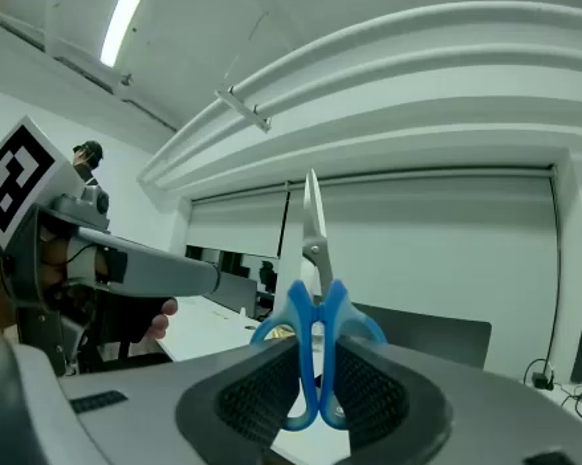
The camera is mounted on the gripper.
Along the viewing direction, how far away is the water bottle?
Not in frame

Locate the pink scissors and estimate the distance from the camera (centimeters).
Not in this picture

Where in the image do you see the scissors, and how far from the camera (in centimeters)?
column 313, row 306, 8.5 cm

